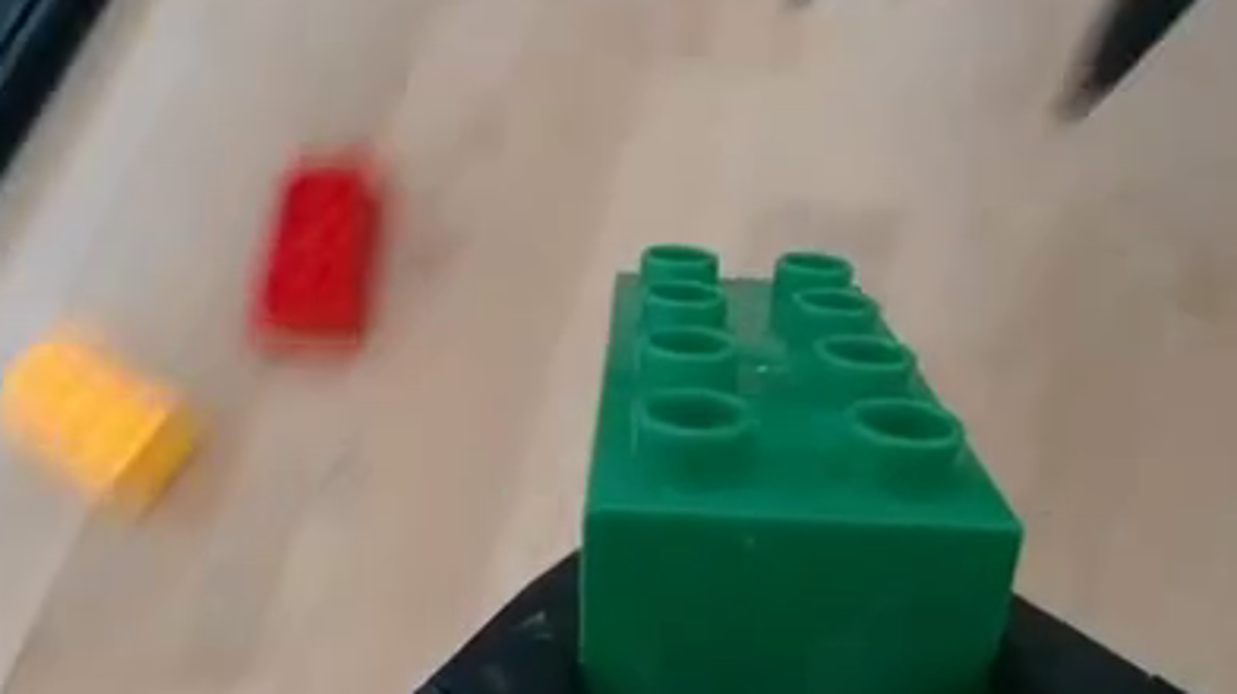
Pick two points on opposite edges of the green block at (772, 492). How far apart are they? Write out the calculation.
Physical size ≈ 3.1 cm
Opposite edges: (588, 483), (1007, 504)
Size in the image = √((1007 − 588)² + (504 − 483)²) = 420 px
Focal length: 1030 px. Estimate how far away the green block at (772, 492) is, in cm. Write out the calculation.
Depth = focal length × physical size ÷ size in the image = 1030 × 3.1 ÷ 420 = 7.6 cm
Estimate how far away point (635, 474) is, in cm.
7.7
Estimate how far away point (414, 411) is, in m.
0.318
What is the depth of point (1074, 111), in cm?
31.3
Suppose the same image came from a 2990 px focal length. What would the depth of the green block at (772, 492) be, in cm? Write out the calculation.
Depth = focal length × physical size ÷ size in the image = 2990 × 3.1 ÷ 420 = 22.1 cm
